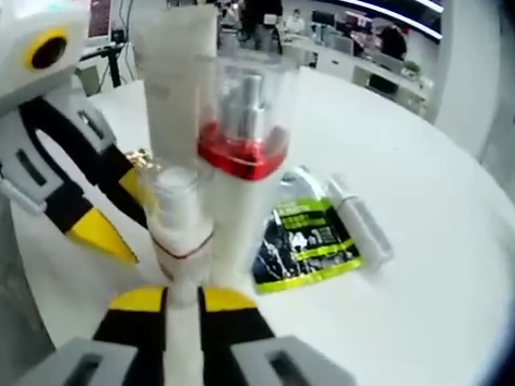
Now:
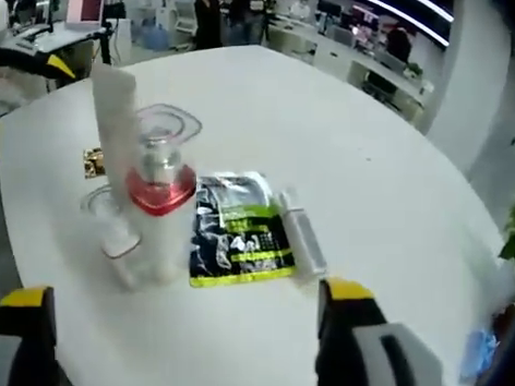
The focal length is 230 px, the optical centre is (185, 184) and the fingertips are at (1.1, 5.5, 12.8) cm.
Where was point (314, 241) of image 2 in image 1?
[376, 226]
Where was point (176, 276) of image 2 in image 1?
[240, 284]
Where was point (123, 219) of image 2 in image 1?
[195, 203]
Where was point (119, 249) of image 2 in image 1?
[189, 244]
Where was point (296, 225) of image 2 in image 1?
[354, 212]
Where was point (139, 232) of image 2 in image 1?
[213, 219]
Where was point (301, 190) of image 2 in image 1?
[349, 178]
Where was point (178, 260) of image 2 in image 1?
[242, 264]
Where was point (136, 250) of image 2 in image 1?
[208, 245]
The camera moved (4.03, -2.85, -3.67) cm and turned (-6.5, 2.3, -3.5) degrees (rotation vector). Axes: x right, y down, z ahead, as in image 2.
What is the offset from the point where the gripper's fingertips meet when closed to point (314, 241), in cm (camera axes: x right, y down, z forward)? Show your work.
In image 1: (376, 226)
Lens distortion: too large to triangulate
Depth ≈ 21.6 cm
Right of the camera ≈ 14.1 cm
Down from the camera ≈ 6.3 cm
From the fingertips = (right, down, depth) - fingertips = (14.1, 6.3, 21.6) - (1.1, 5.5, 12.8) = (13.0, 0.8, 8.8) cm
If I closed now, would that point be between the fingertips? no
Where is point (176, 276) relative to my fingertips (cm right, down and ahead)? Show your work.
In image 1: (240, 284)
Lens distortion: too large to triangulate
Depth ≈ 21.6 cm
Right of the camera ≈ -0.9 cm
Down from the camera ≈ 9.2 cm
From the fingertips = (right, down, depth) - fingertips = (-0.9, 9.2, 21.6) - (1.1, 5.5, 12.8) = (-2.0, 3.7, 8.8) cm
If I closed now, would that point be between the fingertips? no
